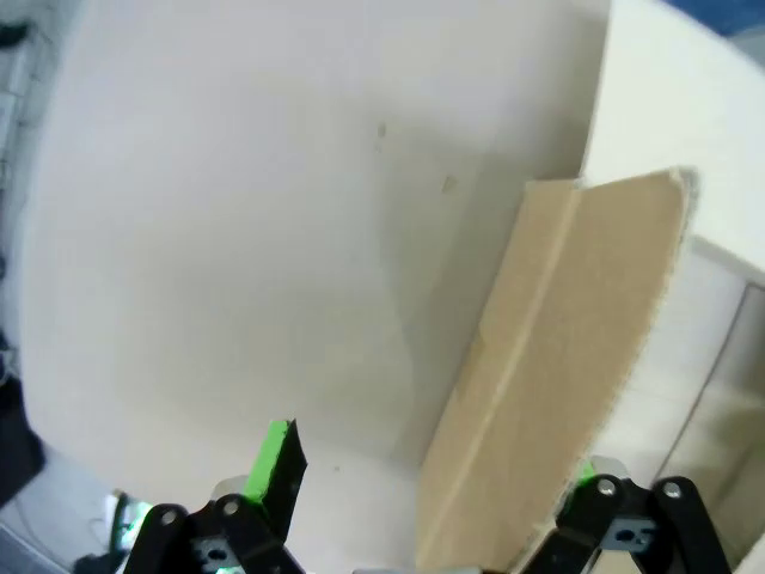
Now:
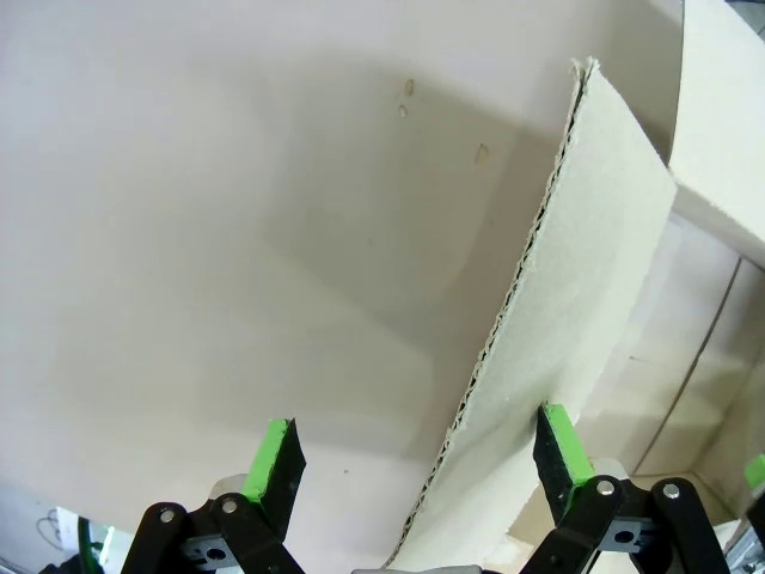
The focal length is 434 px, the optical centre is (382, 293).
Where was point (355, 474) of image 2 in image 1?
[347, 469]
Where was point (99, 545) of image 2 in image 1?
[130, 526]
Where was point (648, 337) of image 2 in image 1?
[641, 364]
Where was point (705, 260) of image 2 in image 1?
[704, 286]
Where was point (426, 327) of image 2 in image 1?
[408, 335]
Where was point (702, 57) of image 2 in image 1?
[636, 71]
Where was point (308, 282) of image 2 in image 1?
[308, 289]
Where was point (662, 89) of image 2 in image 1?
hidden
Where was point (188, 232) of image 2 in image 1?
[216, 243]
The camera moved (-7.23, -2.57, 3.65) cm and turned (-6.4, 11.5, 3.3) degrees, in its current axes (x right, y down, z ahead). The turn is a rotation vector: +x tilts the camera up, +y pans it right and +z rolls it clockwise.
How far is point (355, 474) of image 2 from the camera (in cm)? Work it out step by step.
Same point in image 1: (347, 469)
Lens distortion: too large to triangulate
Estimated depth ≈ 31.8 cm
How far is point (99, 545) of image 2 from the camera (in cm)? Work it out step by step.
Same point in image 1: (130, 526)
Lens distortion: too large to triangulate
Estimated depth ≈ 44.0 cm
